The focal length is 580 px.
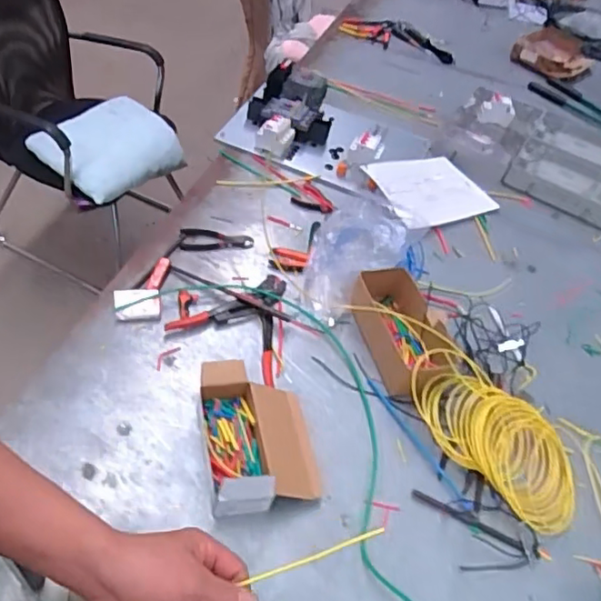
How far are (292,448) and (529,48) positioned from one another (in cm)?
160.1

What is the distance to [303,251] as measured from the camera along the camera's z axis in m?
1.243

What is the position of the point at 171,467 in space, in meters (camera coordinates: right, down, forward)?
(-0.206, 0.259, 0.915)

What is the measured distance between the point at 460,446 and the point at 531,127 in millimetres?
1035

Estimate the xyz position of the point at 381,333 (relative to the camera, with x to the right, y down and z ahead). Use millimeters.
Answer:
(143, 56, 1125)

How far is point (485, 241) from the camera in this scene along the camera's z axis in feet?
4.561

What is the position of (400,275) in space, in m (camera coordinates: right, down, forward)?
(0.183, -0.052, 1.145)

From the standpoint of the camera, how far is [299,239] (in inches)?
49.80

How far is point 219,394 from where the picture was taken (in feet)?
3.159

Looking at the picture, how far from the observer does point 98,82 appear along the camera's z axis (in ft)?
5.562

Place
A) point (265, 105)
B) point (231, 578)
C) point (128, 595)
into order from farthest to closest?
point (265, 105), point (231, 578), point (128, 595)

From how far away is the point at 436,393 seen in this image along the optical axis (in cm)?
101.6

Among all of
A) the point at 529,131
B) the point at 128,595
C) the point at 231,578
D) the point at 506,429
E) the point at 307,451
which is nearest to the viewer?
the point at 128,595

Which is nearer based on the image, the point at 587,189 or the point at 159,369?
the point at 159,369

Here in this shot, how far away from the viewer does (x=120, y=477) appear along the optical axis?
88.6cm

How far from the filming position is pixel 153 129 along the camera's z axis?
1.631 m

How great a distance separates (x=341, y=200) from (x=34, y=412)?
2.669 feet

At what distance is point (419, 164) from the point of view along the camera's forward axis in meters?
1.495

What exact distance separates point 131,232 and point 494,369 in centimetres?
121.3

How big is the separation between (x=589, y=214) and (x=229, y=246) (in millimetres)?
857

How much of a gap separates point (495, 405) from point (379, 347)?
0.686 feet

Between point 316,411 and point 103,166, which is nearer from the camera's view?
point 316,411

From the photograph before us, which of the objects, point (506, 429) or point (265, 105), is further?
point (265, 105)
